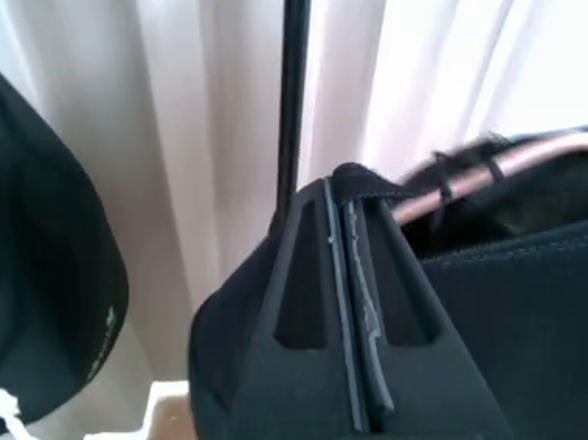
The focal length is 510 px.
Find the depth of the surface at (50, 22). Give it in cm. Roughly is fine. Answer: Somewhere near 49cm.
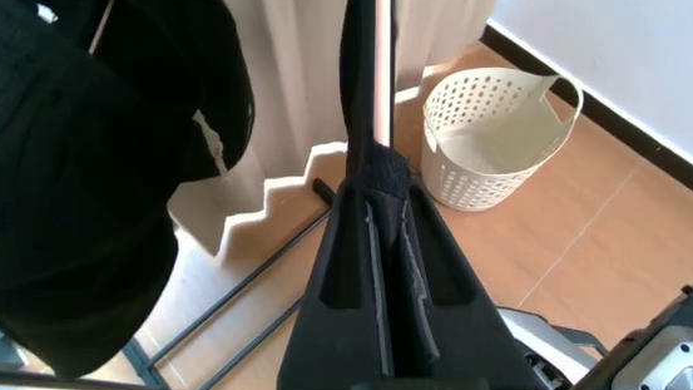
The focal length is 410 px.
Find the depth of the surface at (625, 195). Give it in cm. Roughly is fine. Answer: Somewhere near 142cm.
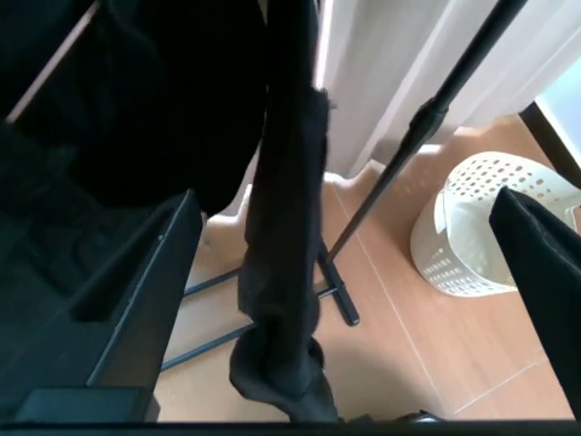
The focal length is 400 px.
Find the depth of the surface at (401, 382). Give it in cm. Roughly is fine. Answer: Somewhere near 113cm.
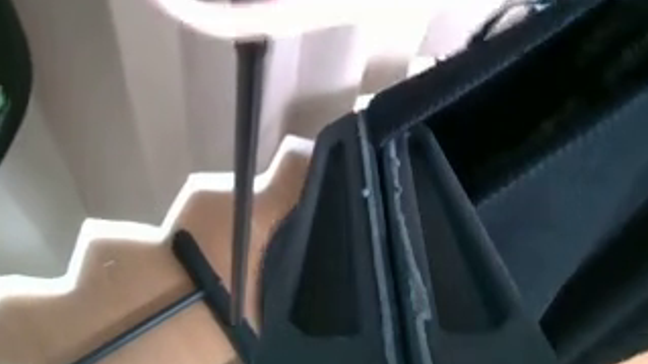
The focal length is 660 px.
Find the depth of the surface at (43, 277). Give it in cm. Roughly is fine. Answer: Somewhere near 117cm.
